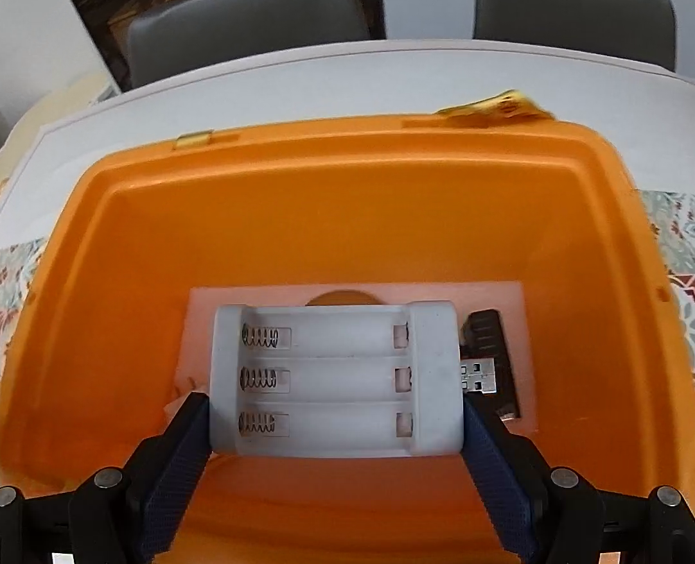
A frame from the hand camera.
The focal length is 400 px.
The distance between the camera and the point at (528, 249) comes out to 23.4 centimeters.
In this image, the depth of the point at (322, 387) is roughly 11.5 centimeters.
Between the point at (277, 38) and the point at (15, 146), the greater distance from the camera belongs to the point at (15, 146).
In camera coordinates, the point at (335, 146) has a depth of 18.2 centimeters.
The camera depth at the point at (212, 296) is 29.7 centimeters.
